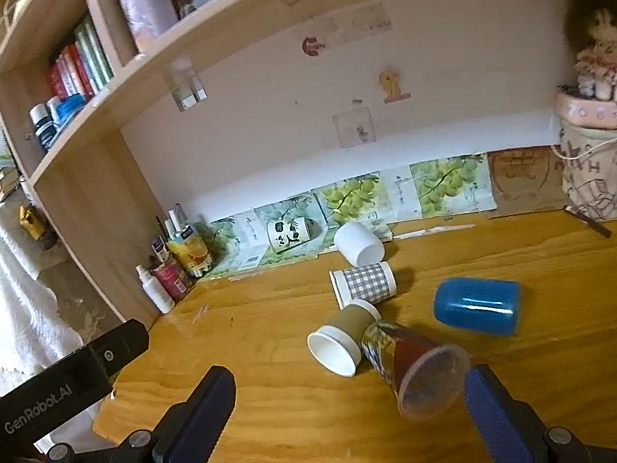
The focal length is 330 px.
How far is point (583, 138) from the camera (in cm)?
38.7
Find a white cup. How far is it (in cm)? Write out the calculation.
Location: (356, 241)
Opposite edges: (346, 258), (372, 233)
Apparent size = sqrt((372 - 346)^2 + (258 - 233)^2) = 36 px
True size: about 6.1 cm
Depth = focal length * true size / apparent size = 330 * 6.1 / 36 = 55.9 cm
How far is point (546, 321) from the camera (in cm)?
35.4
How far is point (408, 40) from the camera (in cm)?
44.3
